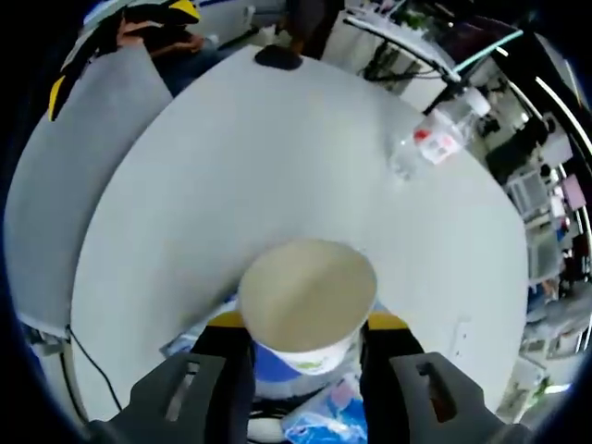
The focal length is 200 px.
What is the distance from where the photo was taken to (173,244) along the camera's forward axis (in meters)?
0.168

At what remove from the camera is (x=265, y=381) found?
0.467 ft

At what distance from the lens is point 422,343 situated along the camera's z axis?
0.197m

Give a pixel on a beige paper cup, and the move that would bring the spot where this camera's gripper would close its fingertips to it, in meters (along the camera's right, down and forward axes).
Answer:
(307, 298), offset (-0.011, -0.023, -0.047)

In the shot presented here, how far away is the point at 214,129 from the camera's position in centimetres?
21.8

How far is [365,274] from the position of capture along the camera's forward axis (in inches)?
3.51

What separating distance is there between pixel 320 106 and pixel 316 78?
0.329 feet

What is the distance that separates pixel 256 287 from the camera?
9.2 cm

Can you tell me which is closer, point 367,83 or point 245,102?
point 245,102

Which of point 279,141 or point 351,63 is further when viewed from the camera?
point 351,63

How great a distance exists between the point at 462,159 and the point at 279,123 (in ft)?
1.460

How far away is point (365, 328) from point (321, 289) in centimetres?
3.1

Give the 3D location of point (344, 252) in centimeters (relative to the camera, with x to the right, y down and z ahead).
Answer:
(2.1, 1.5, 10.4)

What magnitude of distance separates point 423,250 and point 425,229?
1.29 inches

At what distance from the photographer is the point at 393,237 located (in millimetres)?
231

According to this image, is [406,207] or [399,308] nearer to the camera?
[399,308]

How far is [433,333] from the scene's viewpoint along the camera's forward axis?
0.205 m

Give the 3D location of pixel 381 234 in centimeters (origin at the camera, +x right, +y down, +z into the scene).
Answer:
(9.3, 1.3, 22.8)
